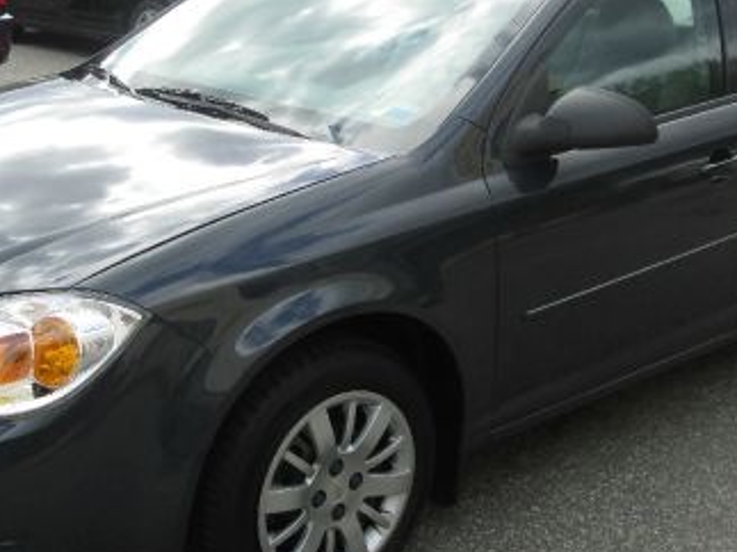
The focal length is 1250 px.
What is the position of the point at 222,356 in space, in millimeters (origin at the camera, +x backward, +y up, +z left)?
(-2537, -163, 296)

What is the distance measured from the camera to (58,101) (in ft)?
11.7

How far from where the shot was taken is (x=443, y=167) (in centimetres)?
299

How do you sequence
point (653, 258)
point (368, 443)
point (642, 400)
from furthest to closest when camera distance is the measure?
1. point (642, 400)
2. point (653, 258)
3. point (368, 443)

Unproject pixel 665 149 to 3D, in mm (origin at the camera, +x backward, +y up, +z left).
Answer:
(-3508, 357, -836)

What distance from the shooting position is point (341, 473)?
2846mm

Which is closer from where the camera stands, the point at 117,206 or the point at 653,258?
the point at 117,206

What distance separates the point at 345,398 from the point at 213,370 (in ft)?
1.28

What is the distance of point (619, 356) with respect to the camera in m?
3.52

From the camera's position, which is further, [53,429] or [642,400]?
[642,400]

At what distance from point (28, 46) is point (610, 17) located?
9.71m

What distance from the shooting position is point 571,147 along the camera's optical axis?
10.0 feet

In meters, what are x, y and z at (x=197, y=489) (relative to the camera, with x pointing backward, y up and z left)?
(-2.62, -0.44, 0.36)

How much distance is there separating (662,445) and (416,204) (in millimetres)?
1449

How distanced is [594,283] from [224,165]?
1060 millimetres

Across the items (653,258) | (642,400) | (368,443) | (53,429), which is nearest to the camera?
(53,429)

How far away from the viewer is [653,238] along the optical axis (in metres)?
3.49

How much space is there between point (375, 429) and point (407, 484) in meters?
0.20

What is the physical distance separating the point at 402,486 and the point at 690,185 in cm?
127

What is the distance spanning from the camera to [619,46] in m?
3.48

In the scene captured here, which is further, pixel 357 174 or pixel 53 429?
pixel 357 174

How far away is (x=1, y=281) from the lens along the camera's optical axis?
8.22ft

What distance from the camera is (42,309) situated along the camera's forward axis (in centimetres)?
244
